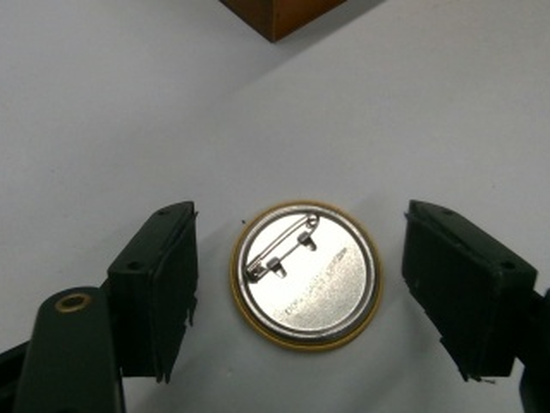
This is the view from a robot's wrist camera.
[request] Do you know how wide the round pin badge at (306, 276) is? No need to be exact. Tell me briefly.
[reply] Measured across, the round pin badge at (306, 276) comes to 4cm.
